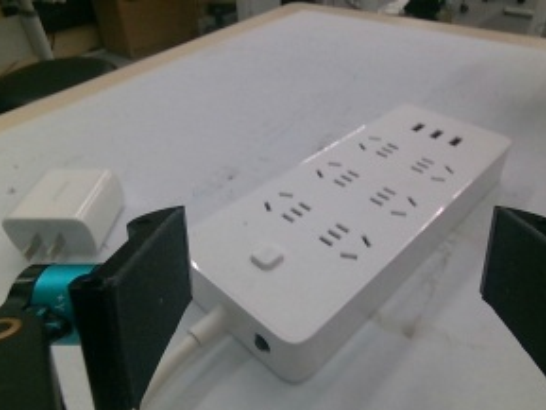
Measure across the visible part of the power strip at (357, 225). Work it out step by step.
Real size ≈ 8.9 cm
Edges: (299, 167), (407, 275)
Apparent size = √((407 - 299)² + (275 - 167)²) = 153 px
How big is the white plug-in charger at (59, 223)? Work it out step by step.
Real size ≈ 6.5 cm
Edges: (26, 257), (111, 173)
Apparent size = √((111 - 26)² + (257 - 173)²) = 120 px
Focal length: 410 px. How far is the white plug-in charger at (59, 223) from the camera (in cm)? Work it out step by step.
Depth = focal length · real size / apparent size = 410 · 6.5 / 120 = 22.2 cm
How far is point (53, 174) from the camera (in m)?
0.245
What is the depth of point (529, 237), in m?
0.089
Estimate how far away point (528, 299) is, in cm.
8.9
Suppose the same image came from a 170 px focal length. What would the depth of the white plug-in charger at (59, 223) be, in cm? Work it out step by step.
Depth = focal length · real size / apparent size = 170 · 6.5 / 120 = 9.2 cm
